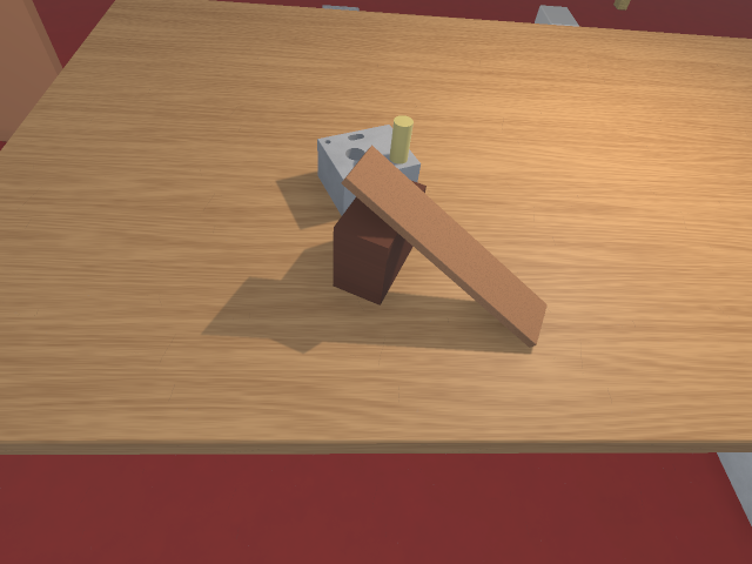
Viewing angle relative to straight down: 39°
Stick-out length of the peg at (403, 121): 4.9 cm
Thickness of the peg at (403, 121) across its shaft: 2.2 cm
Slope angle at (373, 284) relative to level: 90°
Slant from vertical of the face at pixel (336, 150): 90°
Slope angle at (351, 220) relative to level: 0°
